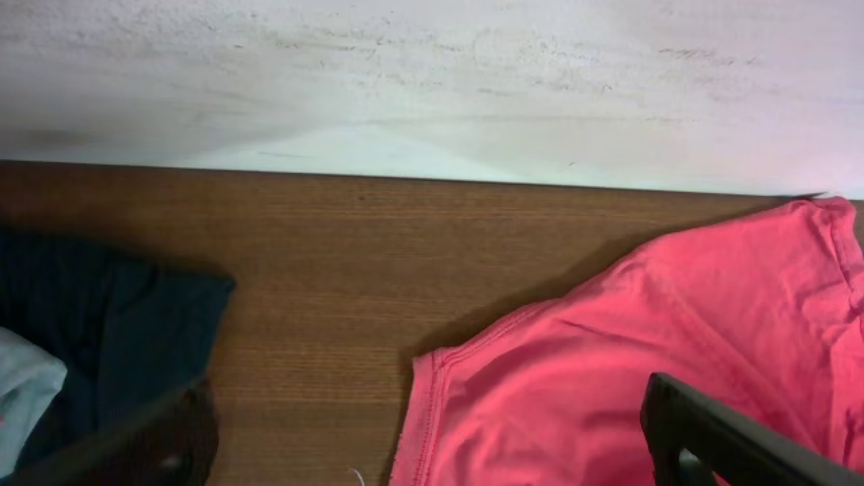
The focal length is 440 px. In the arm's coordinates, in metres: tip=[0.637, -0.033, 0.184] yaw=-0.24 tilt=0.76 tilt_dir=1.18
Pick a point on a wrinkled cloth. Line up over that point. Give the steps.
Wrinkled cloth: pixel (31, 369)
Where the gripper would land: (387, 384)
Offset right in the image ~ -0.163 m
Offset up in the image ~ 0.006 m
Image right, in the arm's axes = (cos(yaw), sin(yaw)) = (cos(-0.24), sin(-0.24)) = (0.971, -0.238)
Image up, in the arm's axes = (-sin(yaw), cos(yaw)) = (0.238, 0.971)
Move = offset right * image right + offset up * image up = -0.163 * (0.971, -0.238) + 0.006 * (0.238, 0.971) = (-0.157, 0.045) m
Target = tip + move = (0.637, -0.033) + (-0.157, 0.045) = (0.480, 0.012) m
Length of the move = sqrt((-0.157)**2 + 0.045**2) = 0.163 m
Lined up already (within 0.02 m)? 0.163 >= 0.02, so no
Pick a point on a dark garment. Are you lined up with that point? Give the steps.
Dark garment: pixel (122, 315)
Where the gripper would land: (387, 384)
Offset right in the image ~ -0.137 m
Offset up in the image ~ 0.032 m
Image right, in the arm's axes = (cos(yaw), sin(yaw)) = (cos(-0.24), sin(-0.24)) = (0.971, -0.238)
Image up, in the arm's axes = (-sin(yaw), cos(yaw)) = (0.238, 0.971)
Move = offset right * image right + offset up * image up = -0.137 * (0.971, -0.238) + 0.032 * (0.238, 0.971) = (-0.125, 0.064) m
Target = tip + move = (0.637, -0.033) + (-0.125, 0.064) = (0.512, 0.031) m
Length of the move = sqrt((-0.125)**2 + 0.064**2) = 0.140 m
Lined up (within 0.02 m)? 0.140 >= 0.02, so no
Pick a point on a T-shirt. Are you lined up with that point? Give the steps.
T-shirt: pixel (724, 309)
Where the gripper would land: (387, 384)
Offset right in the image ~ 0.241 m
Offset up in the image ~ 0.052 m
Image right, in the arm's axes = (cos(yaw), sin(yaw)) = (cos(-0.24), sin(-0.24)) = (0.971, -0.238)
Image up, in the arm's axes = (-sin(yaw), cos(yaw)) = (0.238, 0.971)
Move = offset right * image right + offset up * image up = 0.241 * (0.971, -0.238) + 0.052 * (0.238, 0.971) = (0.246, -0.007) m
Target = tip + move = (0.637, -0.033) + (0.246, -0.007) = (0.883, -0.040) m
Length of the move = sqrt(0.246**2 + (-0.007)**2) = 0.246 m
Lined up (within 0.02 m)? 0.246 >= 0.02, so no
